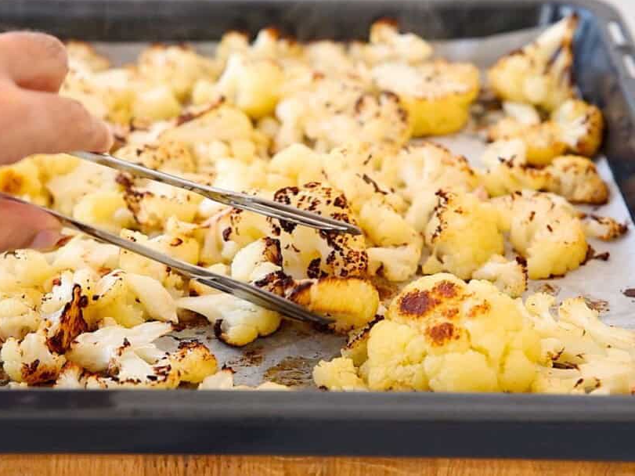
- the surface at (128, 201) distance from lens (centimetres): 67.2
- distance camera to the metal tongs (centimetres): 57.3
- d(the metal tongs located at (185, 267), the browned cauliflower floret located at (452, 340)) (centimetres): 10.3
- closer to viewer the surface at (315, 163) vs the browned cauliflower floret located at (452, 340): browned cauliflower floret located at (452, 340)
- the surface at (24, 259) depth (from camera) (centimetres): 62.3
- camera range to the surface at (419, 322) (centimetres): 56.2
